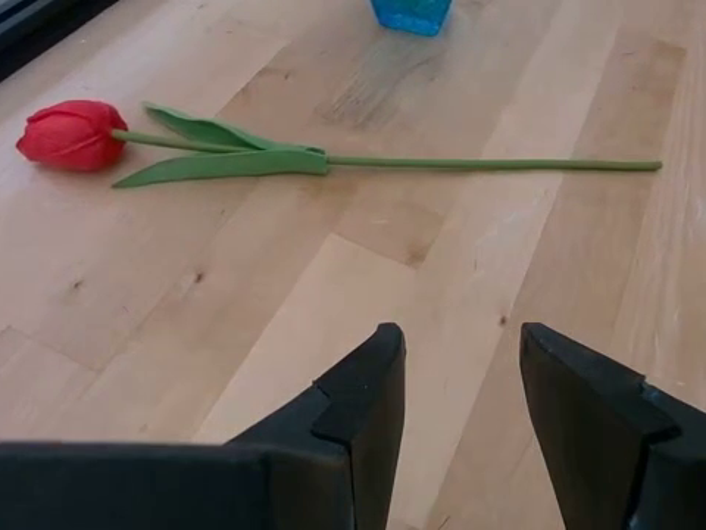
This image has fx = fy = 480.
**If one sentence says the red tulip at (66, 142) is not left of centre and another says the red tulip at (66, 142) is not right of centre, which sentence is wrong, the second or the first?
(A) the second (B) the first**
(B)

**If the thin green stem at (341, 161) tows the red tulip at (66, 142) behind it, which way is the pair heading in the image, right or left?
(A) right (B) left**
(A)

